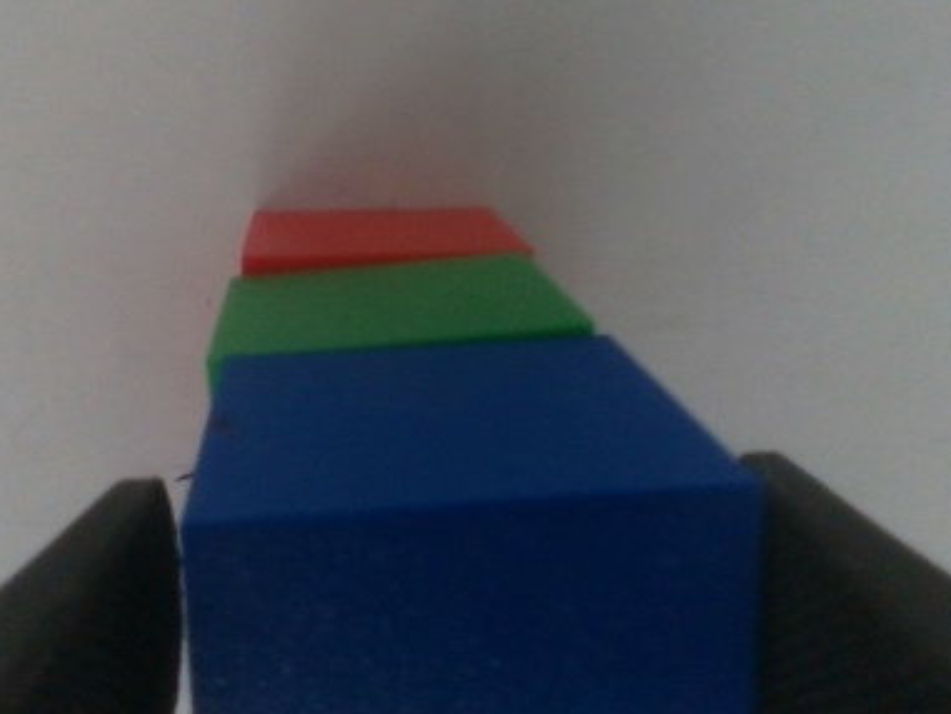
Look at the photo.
1. how far left or right do the fingers have to go to be in line with the red cube seen at (378, 233)
In cm, please. Tell me briefly.
1.5 cm left, approximately.
2. What's the depth of the red cube seen at (378, 233) in this frame? In cm, please. Tell me briefly.
The red cube seen at (378, 233) sits about 22.2 cm away.
3. In gripper-forward terms, how far away is the green cube seen at (378, 310) from the tips? In cm, please. Tell me briefly.
Approx. 6.7 cm.
4. How far away is the blue cube seen at (468, 550) from the hand's fingertips? In cm, please. Tell me briefly.
Roughly 0.7 cm.
5. Checking alignment with the green cube seen at (378, 310): does the arm go left or right? Tell me briefly.
The green cube seen at (378, 310)? left.
